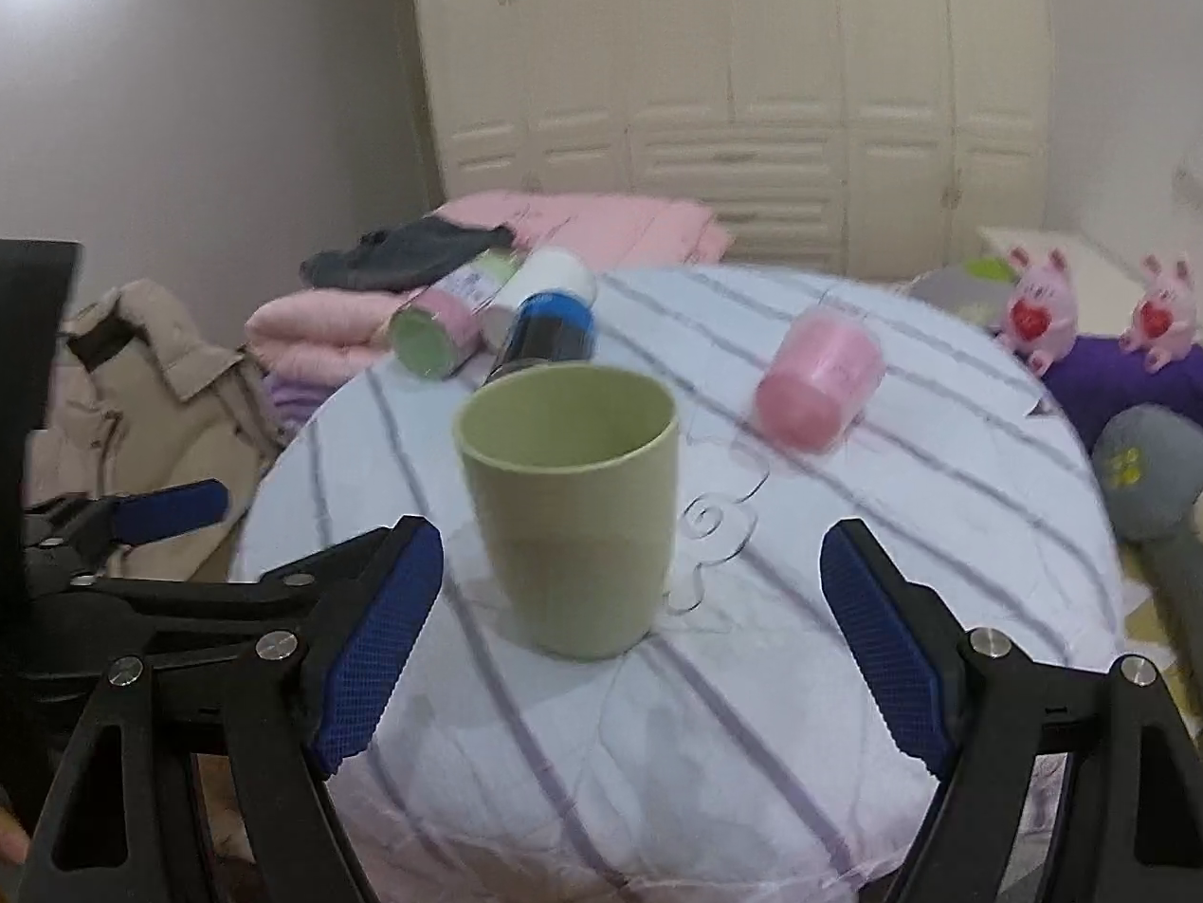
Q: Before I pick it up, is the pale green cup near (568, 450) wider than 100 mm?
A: No
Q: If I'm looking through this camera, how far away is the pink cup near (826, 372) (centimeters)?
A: The pink cup near (826, 372) is at a depth of 30 cm.
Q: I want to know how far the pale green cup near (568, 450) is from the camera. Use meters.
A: Relative to the camera, the pale green cup near (568, 450) sits at a depth of 0.24 m.
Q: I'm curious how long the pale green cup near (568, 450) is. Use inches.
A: Lengthwise, the pale green cup near (568, 450) comes in at around 5 in.
